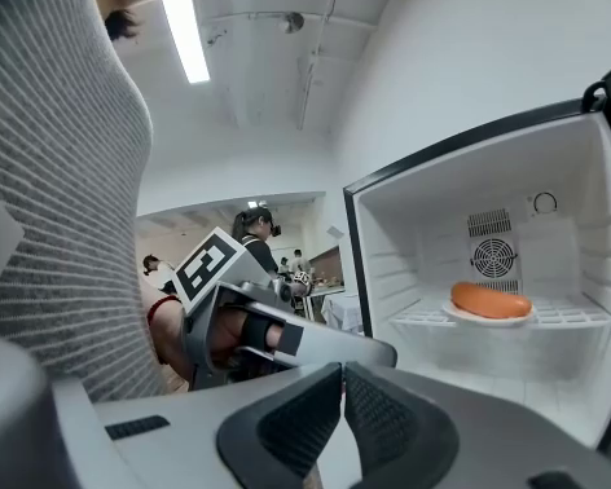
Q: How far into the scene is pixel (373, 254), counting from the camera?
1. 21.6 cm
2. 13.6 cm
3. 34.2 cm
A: 3
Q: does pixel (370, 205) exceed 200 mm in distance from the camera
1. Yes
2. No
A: 1
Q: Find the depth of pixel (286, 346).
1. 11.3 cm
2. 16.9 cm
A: 1
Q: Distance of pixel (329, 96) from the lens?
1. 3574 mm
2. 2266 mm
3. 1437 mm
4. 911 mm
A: 2
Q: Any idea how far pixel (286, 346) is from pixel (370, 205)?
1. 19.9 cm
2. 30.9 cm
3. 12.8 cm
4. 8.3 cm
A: 2
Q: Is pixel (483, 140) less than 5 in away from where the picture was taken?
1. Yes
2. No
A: 2
